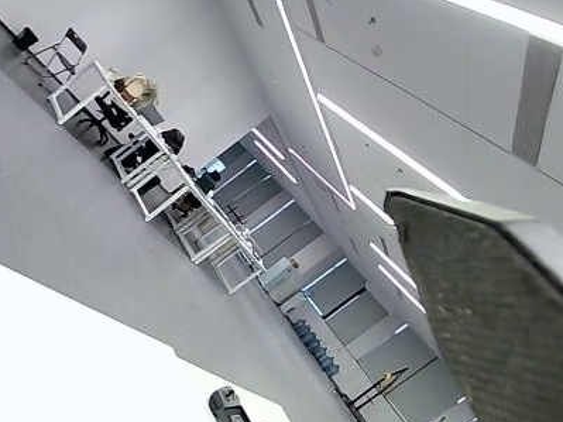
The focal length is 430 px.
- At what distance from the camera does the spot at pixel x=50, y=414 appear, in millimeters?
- It's 395 mm away.
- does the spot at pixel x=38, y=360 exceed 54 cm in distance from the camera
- No
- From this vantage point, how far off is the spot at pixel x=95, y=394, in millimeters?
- Maybe 486 mm.
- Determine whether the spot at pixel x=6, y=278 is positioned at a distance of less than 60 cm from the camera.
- Yes
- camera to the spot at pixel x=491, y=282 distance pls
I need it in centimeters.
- The depth is 7.1 cm.
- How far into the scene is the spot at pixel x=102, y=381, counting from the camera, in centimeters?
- Estimated at 51.4 cm.
